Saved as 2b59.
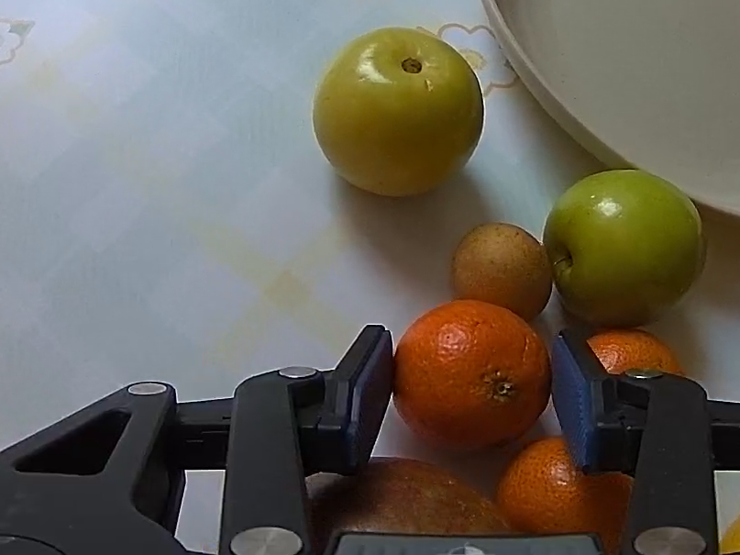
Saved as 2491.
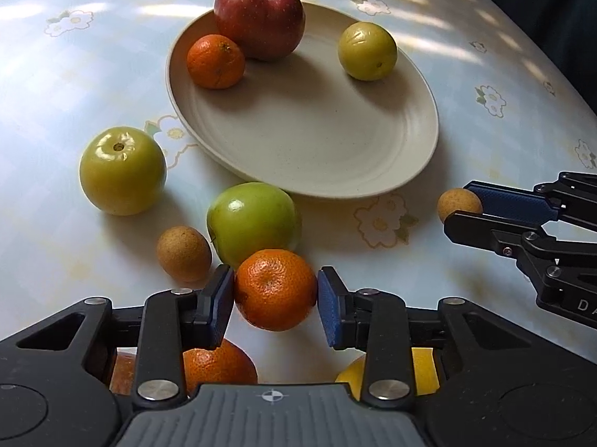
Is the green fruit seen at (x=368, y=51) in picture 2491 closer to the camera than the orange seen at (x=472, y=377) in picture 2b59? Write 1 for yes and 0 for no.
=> 0
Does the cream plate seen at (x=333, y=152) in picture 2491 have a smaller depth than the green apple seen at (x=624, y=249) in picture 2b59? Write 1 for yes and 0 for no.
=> 0
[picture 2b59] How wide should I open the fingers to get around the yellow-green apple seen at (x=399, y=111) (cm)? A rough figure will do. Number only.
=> 5
